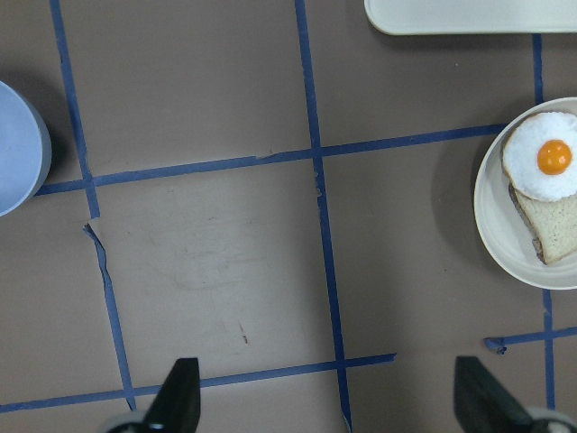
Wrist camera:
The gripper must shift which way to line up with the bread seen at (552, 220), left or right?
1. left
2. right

2. right

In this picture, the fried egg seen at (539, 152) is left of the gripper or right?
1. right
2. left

1. right

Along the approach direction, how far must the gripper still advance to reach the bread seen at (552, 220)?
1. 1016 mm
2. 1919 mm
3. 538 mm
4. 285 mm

4. 285 mm

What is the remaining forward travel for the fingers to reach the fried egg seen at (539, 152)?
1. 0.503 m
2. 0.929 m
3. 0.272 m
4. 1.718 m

3. 0.272 m

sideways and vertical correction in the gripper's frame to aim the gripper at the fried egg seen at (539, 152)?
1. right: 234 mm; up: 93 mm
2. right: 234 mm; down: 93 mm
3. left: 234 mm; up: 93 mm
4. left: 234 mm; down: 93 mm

1. right: 234 mm; up: 93 mm

